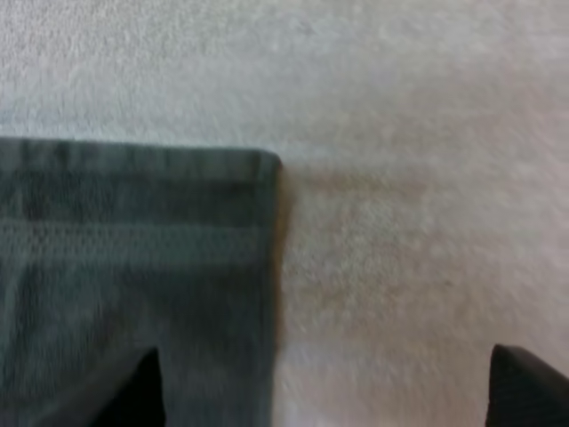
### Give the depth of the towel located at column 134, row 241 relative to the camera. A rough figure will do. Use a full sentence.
In this image, the depth of the towel located at column 134, row 241 is roughly 32 centimetres.

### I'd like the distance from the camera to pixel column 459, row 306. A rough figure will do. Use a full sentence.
In camera coordinates, pixel column 459, row 306 has a depth of 33 centimetres.

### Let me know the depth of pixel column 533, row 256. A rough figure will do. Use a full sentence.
Pixel column 533, row 256 sits 33 centimetres from the camera.

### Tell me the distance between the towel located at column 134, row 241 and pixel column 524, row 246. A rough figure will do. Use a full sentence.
The Euclidean distance from the towel located at column 134, row 241 to pixel column 524, row 246 measures 23 centimetres.

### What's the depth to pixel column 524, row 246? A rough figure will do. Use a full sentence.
Pixel column 524, row 246 is at a depth of 33 centimetres.

